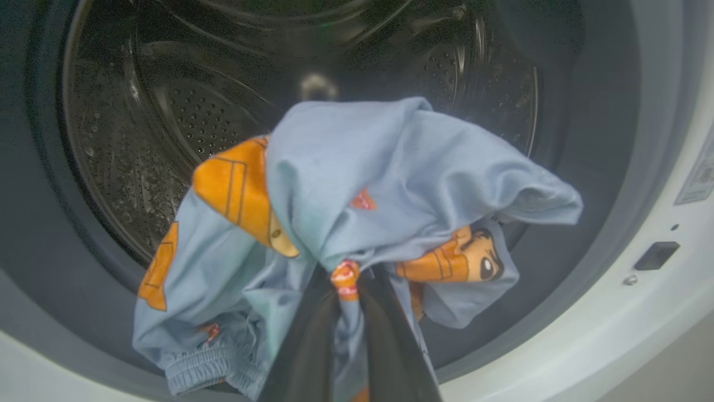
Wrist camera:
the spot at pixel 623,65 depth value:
87 mm
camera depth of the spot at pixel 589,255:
139 mm
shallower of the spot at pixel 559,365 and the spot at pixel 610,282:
The spot at pixel 610,282
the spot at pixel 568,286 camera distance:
151 mm
